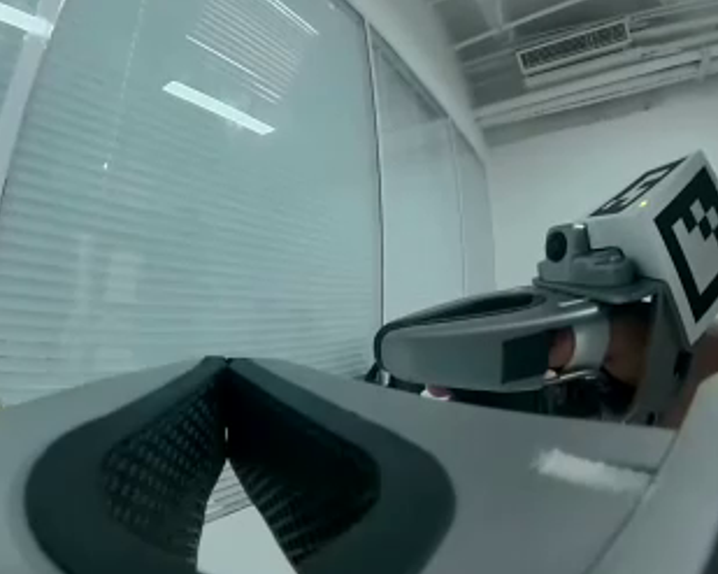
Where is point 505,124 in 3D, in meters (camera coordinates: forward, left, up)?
(3.403, -1.546, 1.505)

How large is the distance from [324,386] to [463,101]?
10.527 ft

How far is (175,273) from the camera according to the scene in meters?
0.558

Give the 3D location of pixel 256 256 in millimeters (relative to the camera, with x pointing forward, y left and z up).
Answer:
(733, 213, 60)

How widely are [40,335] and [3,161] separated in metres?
0.258

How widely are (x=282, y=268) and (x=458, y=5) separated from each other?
9.621 ft

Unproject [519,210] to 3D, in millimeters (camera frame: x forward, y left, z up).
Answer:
(3301, -1486, 630)

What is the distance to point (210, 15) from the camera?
1.891 feet

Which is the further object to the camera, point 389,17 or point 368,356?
point 389,17

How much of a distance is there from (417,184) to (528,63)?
1888 millimetres

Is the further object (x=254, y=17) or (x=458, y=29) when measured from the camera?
(x=458, y=29)

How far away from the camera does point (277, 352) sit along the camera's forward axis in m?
0.805

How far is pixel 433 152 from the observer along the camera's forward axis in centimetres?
184.4

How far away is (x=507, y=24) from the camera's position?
2.460 meters

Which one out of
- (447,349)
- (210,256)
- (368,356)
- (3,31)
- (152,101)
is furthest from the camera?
(368,356)

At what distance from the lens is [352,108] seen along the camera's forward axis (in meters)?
1.104

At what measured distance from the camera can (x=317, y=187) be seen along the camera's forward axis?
3.012ft

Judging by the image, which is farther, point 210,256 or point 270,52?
point 270,52

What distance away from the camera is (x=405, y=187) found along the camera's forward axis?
1457mm

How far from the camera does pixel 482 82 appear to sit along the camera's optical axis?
323.0 centimetres

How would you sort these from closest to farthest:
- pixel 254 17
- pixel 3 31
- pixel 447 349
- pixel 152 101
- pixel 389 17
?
pixel 447 349, pixel 3 31, pixel 152 101, pixel 254 17, pixel 389 17

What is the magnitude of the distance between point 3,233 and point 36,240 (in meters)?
0.048

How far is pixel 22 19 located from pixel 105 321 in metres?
0.513
